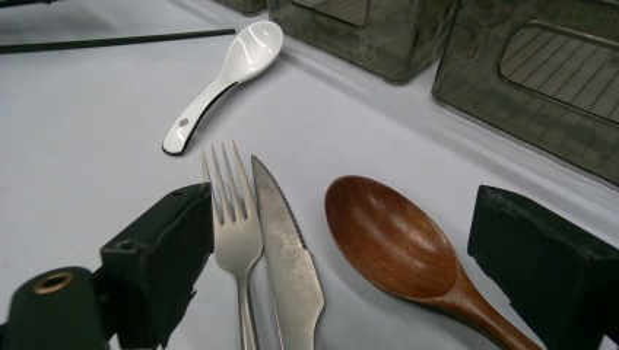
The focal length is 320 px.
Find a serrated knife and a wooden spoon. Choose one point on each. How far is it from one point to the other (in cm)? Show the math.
Serrated knife: pixel (288, 247), depth ≈ 14.6 cm
Wooden spoon: pixel (394, 234), depth ≈ 13.7 cm
Offset across the image ≈ 4.7 cm
Depth offset = 14.6 − 13.7 = 0.9 cm
Distance = √(offset across the image² + depth offset²) = √(4.7² + 0.9²) = 4.8 cm
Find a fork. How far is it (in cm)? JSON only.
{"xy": [234, 219], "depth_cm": 15.8}
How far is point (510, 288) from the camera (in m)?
0.078
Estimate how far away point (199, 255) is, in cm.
7.8
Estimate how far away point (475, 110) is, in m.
0.190
